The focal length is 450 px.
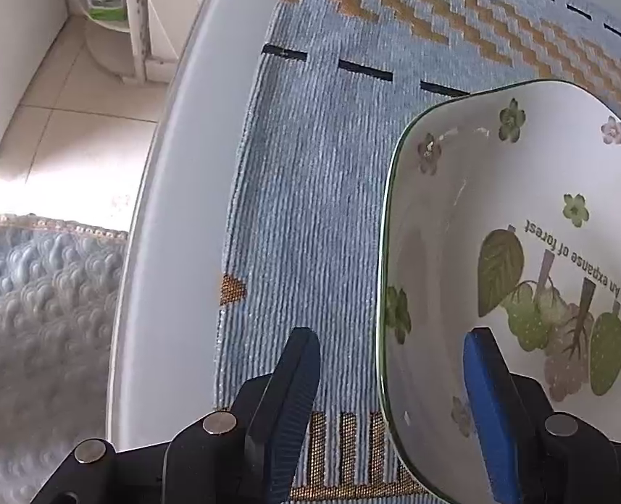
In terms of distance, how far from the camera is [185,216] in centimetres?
15.1

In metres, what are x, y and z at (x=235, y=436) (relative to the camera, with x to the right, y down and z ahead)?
(-0.015, 0.035, 0.080)

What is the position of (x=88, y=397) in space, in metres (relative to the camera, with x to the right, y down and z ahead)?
(-0.227, 0.145, 0.391)

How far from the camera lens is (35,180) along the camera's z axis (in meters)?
0.88

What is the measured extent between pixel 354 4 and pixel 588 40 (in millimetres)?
180

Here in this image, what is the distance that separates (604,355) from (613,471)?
0.13 m

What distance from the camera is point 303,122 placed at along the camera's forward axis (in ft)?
0.56

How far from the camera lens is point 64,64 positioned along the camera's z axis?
0.96 meters

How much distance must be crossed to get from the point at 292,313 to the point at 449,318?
0.06 metres

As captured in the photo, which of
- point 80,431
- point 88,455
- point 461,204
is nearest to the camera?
point 88,455

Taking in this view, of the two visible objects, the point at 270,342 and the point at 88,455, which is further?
the point at 270,342

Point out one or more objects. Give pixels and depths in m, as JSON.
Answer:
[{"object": "runner", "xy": [321, 119], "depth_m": 0.173}]

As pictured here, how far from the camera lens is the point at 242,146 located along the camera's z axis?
0.16m

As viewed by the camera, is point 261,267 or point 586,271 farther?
point 586,271

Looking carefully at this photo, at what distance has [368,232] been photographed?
0.16 m

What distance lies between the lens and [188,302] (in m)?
0.14

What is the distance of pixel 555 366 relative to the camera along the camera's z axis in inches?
6.26

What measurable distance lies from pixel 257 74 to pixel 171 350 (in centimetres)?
11.2
